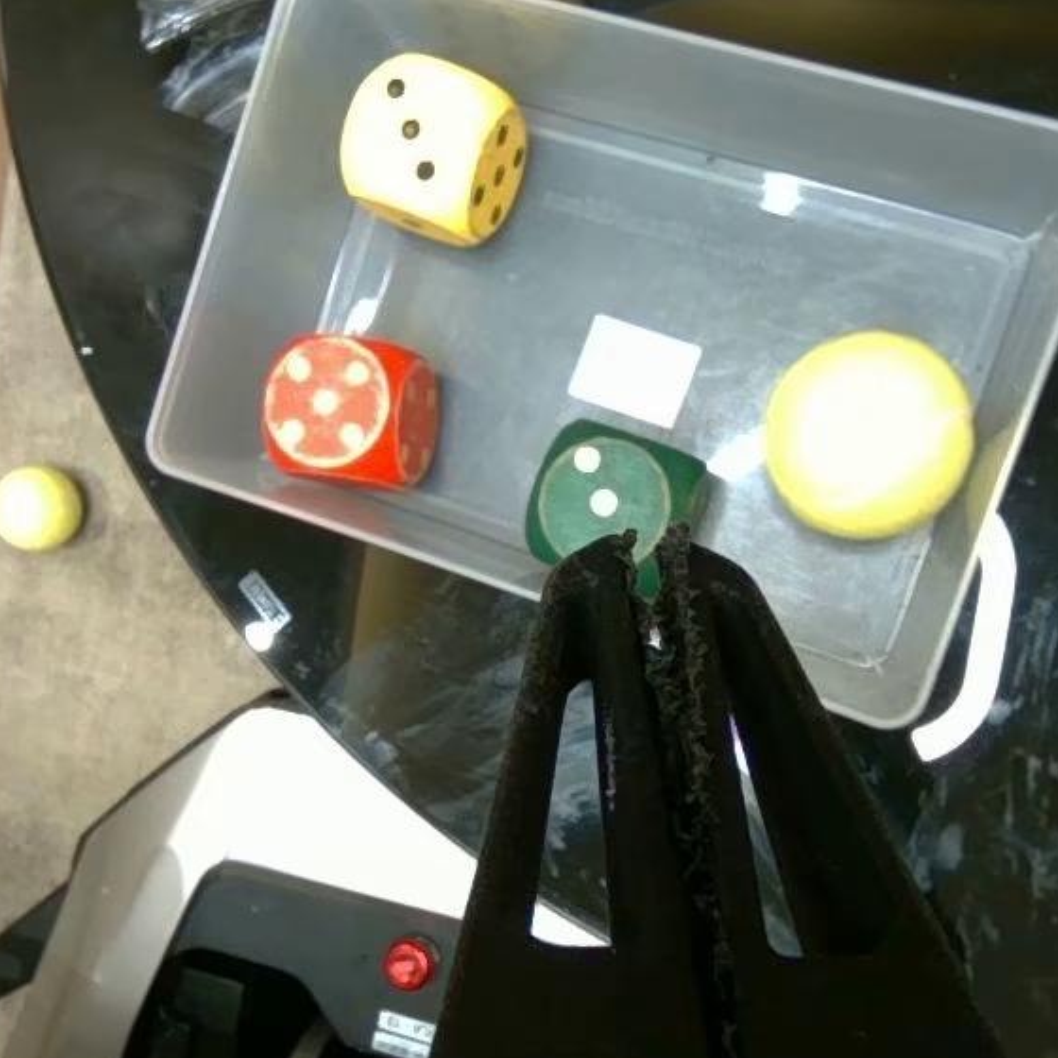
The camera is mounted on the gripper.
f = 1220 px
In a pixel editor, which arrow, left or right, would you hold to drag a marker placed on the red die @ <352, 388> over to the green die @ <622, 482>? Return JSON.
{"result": "right"}
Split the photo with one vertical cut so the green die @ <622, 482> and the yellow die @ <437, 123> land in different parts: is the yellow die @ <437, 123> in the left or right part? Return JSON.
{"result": "left"}
